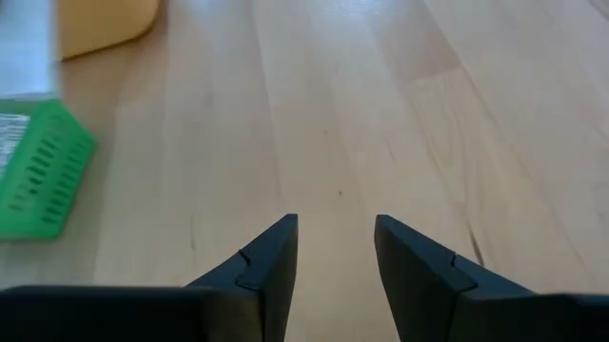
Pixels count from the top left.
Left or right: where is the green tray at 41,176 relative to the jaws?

left

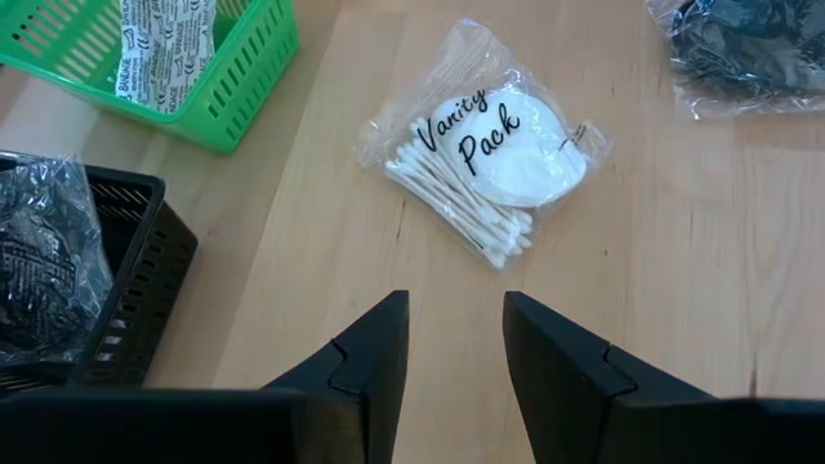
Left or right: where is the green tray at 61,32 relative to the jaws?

left

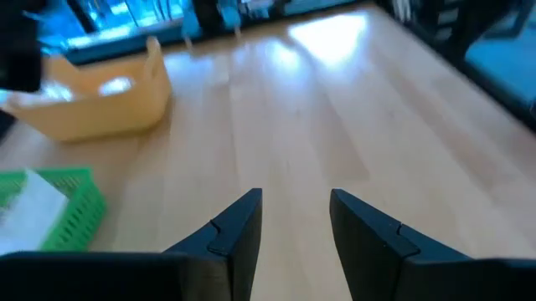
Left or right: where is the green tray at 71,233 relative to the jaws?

left

